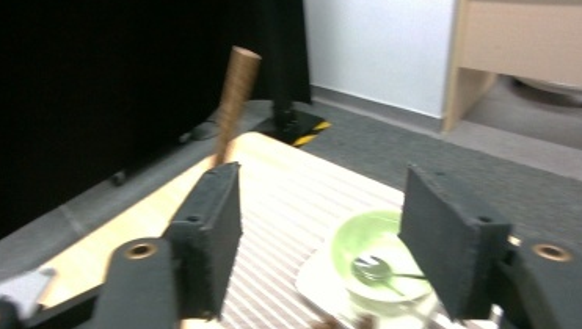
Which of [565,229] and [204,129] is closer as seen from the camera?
[565,229]

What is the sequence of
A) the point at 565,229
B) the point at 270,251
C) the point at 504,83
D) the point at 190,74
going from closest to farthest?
the point at 270,251 < the point at 565,229 < the point at 190,74 < the point at 504,83

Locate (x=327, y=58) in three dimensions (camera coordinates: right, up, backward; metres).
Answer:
(0.200, 0.588, -1.895)

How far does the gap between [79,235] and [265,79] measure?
1105mm

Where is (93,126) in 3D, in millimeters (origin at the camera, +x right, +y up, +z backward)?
(-810, 157, -1393)

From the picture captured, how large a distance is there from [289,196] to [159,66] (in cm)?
120.8

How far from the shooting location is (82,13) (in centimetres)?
120.2

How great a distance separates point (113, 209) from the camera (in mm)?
1497

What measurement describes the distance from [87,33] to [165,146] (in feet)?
2.335

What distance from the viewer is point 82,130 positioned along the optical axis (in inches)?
53.83

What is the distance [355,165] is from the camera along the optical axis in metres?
1.501

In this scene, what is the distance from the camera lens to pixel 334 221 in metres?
0.488

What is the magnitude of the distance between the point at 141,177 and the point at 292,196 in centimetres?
132.1

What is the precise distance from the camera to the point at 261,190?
22.38 inches

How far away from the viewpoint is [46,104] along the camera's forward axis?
1.234 metres

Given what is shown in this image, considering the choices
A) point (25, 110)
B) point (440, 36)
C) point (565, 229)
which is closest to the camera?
point (565, 229)

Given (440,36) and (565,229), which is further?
(440,36)

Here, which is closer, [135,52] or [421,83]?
[135,52]

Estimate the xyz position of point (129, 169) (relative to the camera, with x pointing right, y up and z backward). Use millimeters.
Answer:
(-818, -28, -1724)

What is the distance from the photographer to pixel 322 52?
188.7 cm

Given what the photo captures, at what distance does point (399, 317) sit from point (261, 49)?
4.797 ft

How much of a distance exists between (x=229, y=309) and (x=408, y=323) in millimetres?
204

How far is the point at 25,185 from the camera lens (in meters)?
1.297
